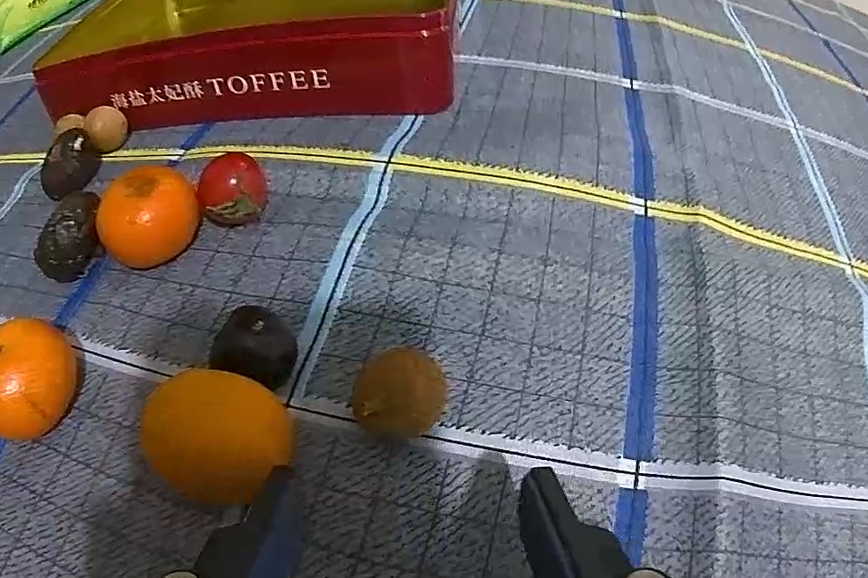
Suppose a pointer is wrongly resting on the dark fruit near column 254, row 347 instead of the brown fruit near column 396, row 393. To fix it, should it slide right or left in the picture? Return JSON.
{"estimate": "right"}

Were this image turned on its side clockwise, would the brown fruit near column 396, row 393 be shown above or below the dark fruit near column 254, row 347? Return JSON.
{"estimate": "below"}

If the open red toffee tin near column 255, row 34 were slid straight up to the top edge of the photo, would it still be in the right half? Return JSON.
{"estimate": "no"}

